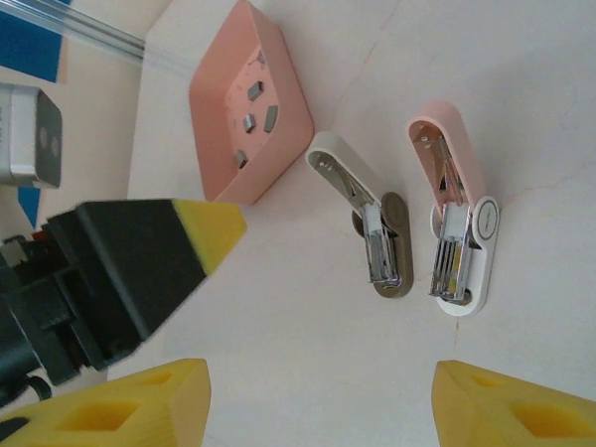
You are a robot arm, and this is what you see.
Figure out the distance from the fingertips to the tray at (289, 111).
261 millimetres, roughly.
